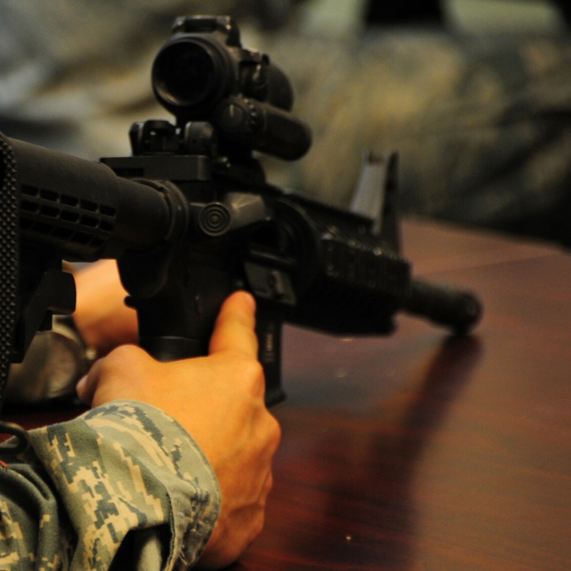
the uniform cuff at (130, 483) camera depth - 66 cm.
